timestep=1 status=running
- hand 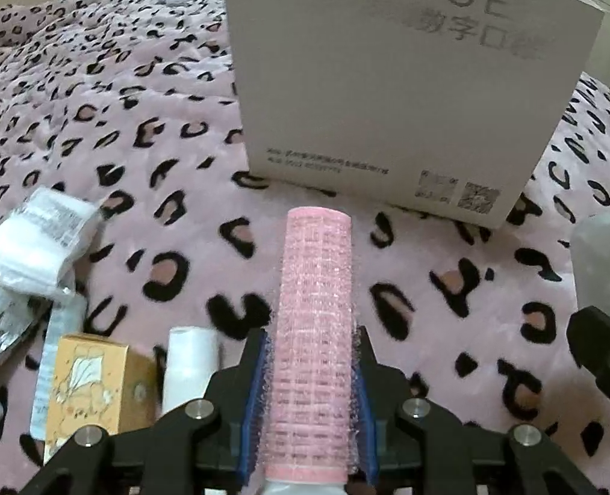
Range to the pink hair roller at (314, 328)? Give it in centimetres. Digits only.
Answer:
10
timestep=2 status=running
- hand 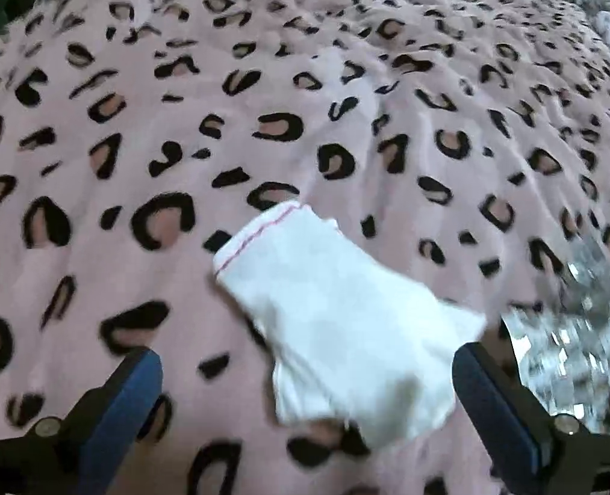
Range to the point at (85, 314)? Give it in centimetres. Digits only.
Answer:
16
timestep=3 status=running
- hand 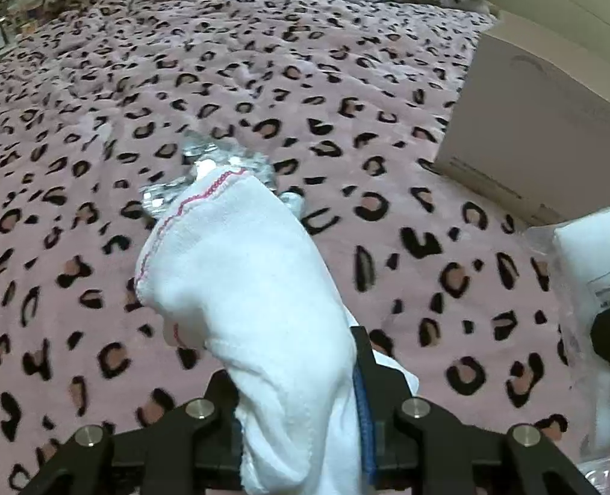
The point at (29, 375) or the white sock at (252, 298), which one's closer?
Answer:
white sock at (252, 298)
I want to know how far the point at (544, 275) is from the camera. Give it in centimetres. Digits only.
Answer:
32
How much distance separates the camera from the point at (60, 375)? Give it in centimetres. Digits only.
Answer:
25
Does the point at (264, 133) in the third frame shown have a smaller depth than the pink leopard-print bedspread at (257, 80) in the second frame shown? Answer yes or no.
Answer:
no
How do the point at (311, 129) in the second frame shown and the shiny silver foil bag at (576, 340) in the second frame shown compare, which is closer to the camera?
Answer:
shiny silver foil bag at (576, 340) in the second frame shown
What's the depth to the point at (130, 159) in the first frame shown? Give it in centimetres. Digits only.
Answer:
32
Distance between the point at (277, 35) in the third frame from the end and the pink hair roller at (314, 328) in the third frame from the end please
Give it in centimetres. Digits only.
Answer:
16
